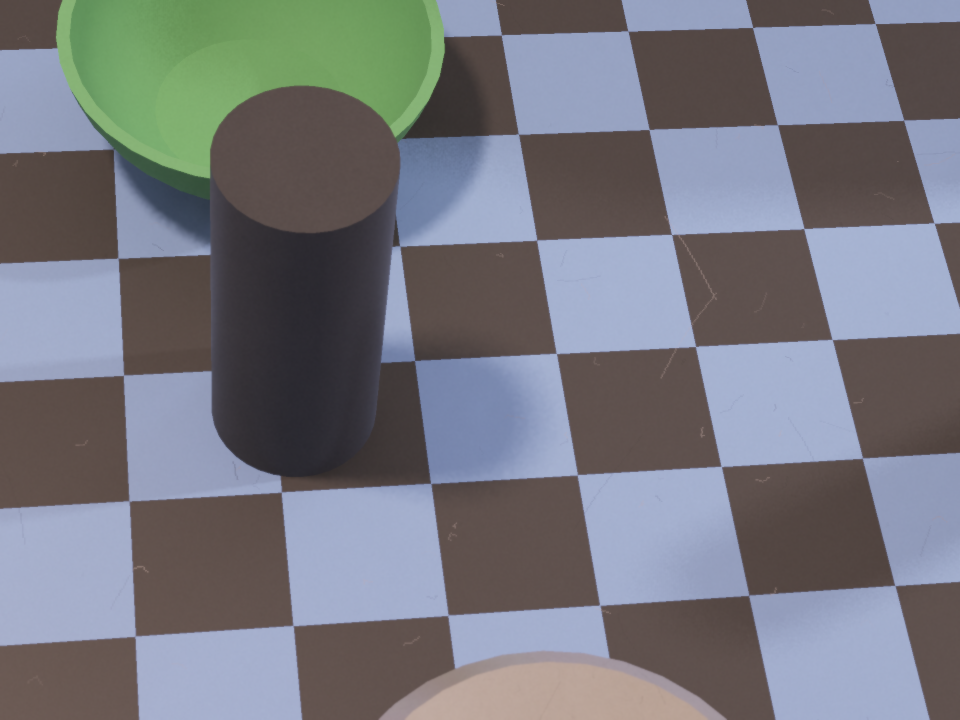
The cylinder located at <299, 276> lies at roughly 43.9 centimeters from the camera.
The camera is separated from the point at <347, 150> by 44.0 centimeters.
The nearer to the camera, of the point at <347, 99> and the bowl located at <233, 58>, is the point at <347, 99>.
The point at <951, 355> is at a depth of 53.4 centimeters.
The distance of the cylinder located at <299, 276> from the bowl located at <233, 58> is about 13.6 centimeters.
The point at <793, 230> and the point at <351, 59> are 11.4 centimeters apart.
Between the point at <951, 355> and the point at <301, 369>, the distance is 16.1 centimeters.
